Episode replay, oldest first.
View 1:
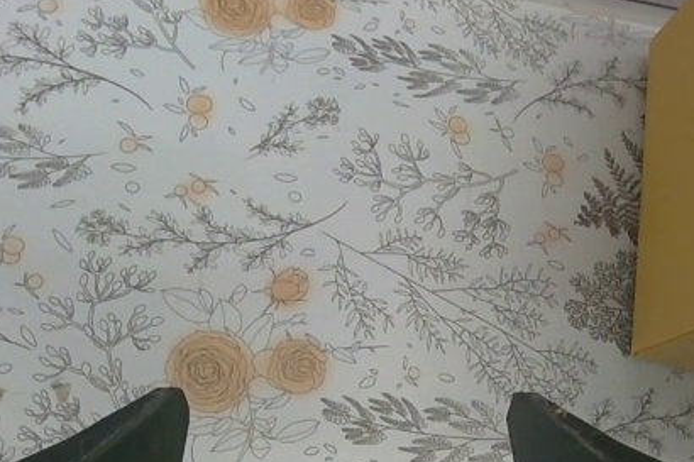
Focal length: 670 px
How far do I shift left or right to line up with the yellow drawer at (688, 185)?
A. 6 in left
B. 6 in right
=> B
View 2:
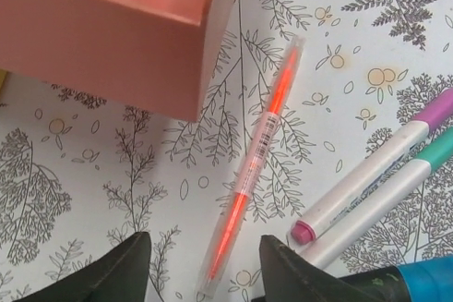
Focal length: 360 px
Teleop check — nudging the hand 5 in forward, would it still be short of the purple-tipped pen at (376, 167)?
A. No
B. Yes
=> A
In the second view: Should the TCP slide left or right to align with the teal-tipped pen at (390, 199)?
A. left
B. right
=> B
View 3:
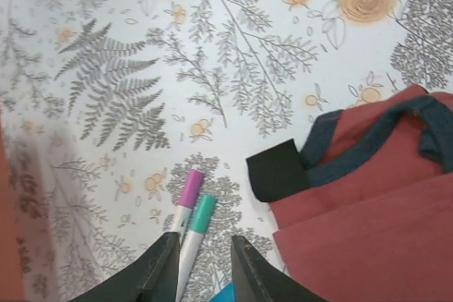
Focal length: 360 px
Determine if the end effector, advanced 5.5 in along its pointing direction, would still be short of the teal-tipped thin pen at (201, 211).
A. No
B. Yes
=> A
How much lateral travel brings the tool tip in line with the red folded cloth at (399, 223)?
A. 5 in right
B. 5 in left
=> A
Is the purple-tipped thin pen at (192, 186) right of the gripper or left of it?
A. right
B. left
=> B
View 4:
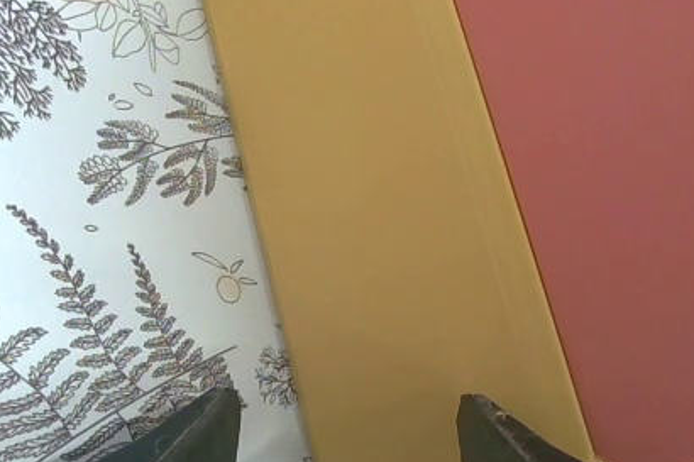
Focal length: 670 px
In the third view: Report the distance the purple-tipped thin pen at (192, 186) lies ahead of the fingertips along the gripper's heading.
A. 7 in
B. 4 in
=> B
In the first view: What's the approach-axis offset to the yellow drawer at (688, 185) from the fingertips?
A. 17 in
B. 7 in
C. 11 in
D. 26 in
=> B
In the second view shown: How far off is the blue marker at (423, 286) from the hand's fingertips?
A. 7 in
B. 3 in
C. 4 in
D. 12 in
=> C
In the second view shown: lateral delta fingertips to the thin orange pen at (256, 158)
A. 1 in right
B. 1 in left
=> A
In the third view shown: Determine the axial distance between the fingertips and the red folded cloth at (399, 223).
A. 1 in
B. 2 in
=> B
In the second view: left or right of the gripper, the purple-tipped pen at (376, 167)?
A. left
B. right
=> B
